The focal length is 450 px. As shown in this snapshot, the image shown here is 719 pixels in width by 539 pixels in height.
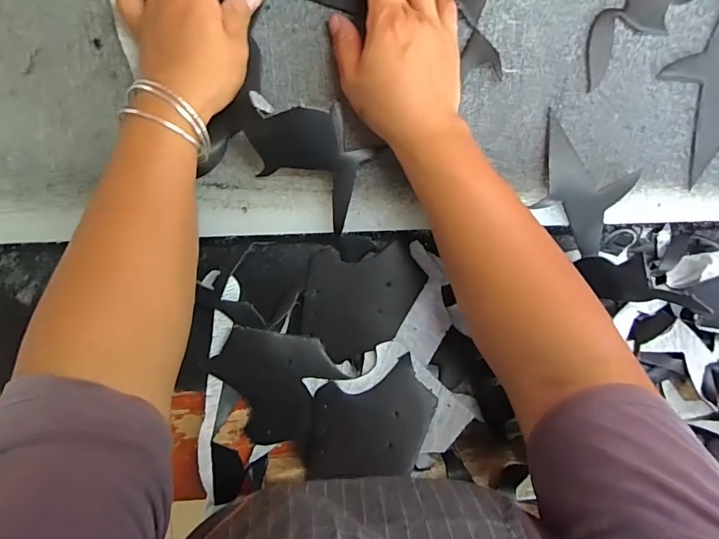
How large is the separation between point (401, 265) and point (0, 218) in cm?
33.6

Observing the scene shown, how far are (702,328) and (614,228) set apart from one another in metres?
0.119

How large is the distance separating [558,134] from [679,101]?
0.356ft

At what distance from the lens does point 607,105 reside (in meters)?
0.376

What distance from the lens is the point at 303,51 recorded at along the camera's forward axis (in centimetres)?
36.2

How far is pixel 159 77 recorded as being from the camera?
11.71 inches

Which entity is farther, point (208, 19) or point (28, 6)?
point (28, 6)

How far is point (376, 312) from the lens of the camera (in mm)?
408

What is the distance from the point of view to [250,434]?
402 mm

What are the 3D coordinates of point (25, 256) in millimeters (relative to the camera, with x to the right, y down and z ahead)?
(-297, -12, 399)

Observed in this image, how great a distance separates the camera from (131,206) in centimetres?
28.7

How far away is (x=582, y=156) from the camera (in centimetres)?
38.1

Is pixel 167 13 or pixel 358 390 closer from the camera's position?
pixel 167 13

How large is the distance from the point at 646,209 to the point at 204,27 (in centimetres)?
38.0

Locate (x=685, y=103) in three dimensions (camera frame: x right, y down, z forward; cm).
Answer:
(27.6, -14.1, 38.0)

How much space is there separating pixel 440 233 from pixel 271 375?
194 mm

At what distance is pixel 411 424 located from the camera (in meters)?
0.387

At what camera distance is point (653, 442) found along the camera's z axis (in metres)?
0.251

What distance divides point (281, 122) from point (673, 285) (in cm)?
37.7

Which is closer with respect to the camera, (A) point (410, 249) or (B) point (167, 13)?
(B) point (167, 13)

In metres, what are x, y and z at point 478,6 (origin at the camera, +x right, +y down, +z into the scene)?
(0.097, -0.213, 0.363)
